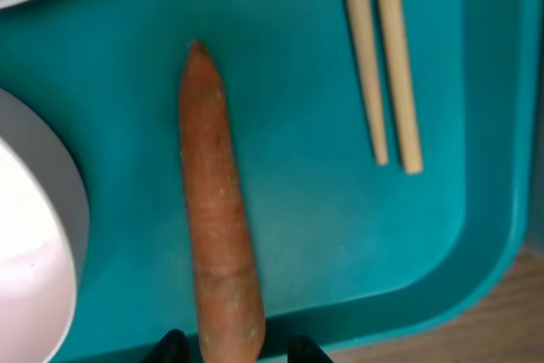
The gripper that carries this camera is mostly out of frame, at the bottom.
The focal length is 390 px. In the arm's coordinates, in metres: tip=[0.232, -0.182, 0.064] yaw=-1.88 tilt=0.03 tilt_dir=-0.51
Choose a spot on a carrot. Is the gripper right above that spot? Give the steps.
Carrot: pixel (227, 289)
Spot straight below the gripper: (236, 255)
Error right in the picture ≈ -0.003 m
Error up in the picture ≈ -0.013 m
Picture right, in the arm's axes = (cos(yaw), sin(yaw)) = (cos(-1.88), sin(-1.88)) = (-0.304, -0.953)
Picture up, in the arm's axes = (-sin(yaw), cos(yaw)) = (0.953, -0.304)
Move = error right × picture right + error up × picture up = -0.003 × (-0.304, -0.953) + (-0.013) × (0.953, -0.304) = (-0.011, 0.007) m
New position = tip + move = (0.232, -0.182) + (-0.011, 0.007) = (0.221, -0.175) m
Length of the move = √((-0.011)² + 0.007²) = 0.013 m
Lined up (within 0.02 m)? 0.013 < 0.02, so yes
